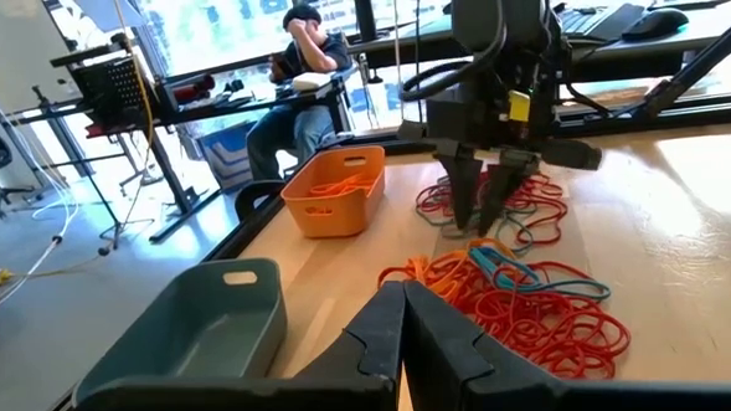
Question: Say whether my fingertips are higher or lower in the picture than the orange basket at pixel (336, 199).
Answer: lower

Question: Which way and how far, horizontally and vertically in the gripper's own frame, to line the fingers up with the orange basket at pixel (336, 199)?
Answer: 1.8 inches to the left; 2.7 inches down

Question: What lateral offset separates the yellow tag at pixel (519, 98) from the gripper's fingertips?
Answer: 4.4 inches to the right

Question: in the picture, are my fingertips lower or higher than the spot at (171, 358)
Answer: higher

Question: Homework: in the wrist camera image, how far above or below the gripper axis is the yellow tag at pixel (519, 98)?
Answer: 1.7 inches up

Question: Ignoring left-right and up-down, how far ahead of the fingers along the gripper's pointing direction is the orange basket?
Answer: 13.2 inches

